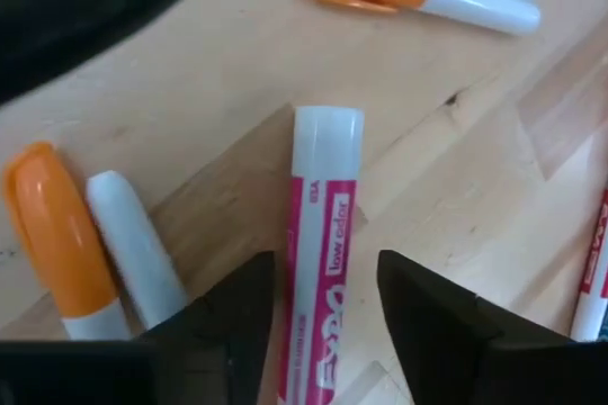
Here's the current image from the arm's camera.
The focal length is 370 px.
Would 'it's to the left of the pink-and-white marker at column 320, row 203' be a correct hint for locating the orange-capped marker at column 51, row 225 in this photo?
yes
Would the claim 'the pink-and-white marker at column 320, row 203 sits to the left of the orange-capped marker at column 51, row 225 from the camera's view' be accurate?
no
